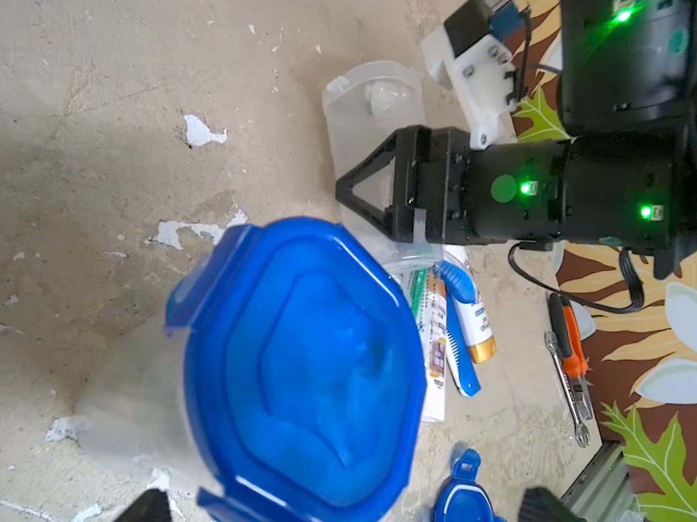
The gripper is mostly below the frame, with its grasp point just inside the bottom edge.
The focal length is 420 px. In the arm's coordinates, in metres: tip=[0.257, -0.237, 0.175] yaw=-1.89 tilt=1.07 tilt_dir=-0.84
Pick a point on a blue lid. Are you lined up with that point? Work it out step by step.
Blue lid: at (302, 355)
Where the gripper would land, going straight down: (312, 508)
Error right in the picture ≈ -0.005 m
Error up in the picture ≈ 0.035 m
Picture right, in the arm's axes = (cos(yaw), sin(yaw)) = (cos(-1.89), sin(-1.89)) = (-0.314, -0.949)
Picture up, in the arm's axes = (-sin(yaw), cos(yaw)) = (0.949, -0.314)
Move = error right · picture right + error up · picture up = -0.005 · (-0.314, -0.949) + 0.035 · (0.949, -0.314) = (0.035, -0.006) m
Goal = tip + move = (0.257, -0.237) + (0.035, -0.006) = (0.292, -0.243) m
Distance to move = √(0.035² + (-0.006)²) = 0.036 m
Lined up (within 0.02 m)? 0.036 ≥ 0.02, so no
